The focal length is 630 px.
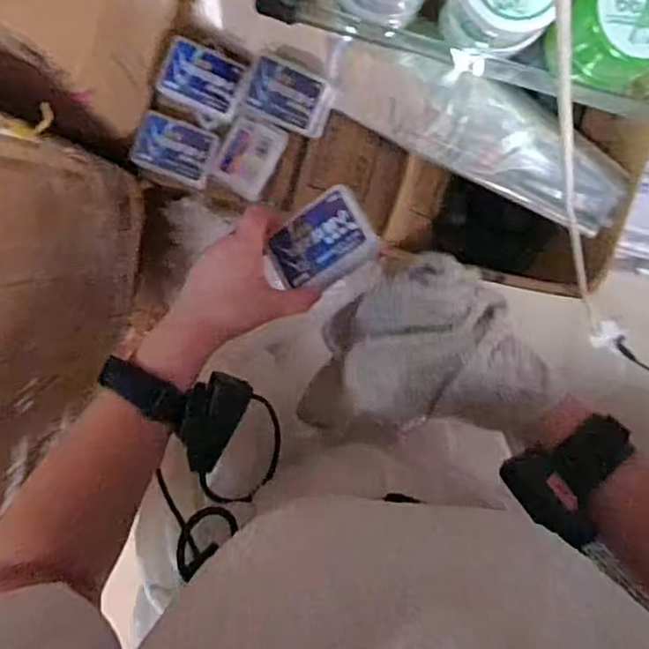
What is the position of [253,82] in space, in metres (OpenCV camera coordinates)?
(-0.078, -0.266, 0.694)

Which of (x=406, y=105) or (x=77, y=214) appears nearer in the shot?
(x=77, y=214)

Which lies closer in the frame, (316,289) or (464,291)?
(464,291)

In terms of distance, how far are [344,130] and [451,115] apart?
0.130m

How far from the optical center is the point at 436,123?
0.759 m

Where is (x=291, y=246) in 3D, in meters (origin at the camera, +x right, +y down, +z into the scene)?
(-0.028, -0.065, 0.528)

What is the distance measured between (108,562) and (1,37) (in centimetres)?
36.4

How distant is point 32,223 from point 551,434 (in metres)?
0.409

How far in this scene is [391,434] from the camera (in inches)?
21.95

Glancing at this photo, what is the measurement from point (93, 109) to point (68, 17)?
0.388 ft

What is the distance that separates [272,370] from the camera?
90.4cm

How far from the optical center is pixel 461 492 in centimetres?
43.5

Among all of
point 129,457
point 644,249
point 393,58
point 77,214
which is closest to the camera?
point 129,457

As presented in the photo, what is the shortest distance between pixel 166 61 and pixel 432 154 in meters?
0.327

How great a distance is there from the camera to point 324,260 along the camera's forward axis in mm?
511

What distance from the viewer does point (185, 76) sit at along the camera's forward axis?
26.89 inches

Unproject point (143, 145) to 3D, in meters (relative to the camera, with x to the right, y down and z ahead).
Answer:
(-0.204, -0.202, 0.710)

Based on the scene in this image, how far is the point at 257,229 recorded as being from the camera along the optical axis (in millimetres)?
490

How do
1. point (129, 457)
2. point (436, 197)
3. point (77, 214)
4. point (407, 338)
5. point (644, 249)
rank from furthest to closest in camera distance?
point (644, 249), point (436, 197), point (77, 214), point (407, 338), point (129, 457)

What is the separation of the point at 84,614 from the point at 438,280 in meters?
0.305

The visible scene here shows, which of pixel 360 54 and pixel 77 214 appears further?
pixel 360 54

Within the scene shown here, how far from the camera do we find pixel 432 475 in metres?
0.448

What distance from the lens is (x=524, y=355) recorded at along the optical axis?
45.5cm
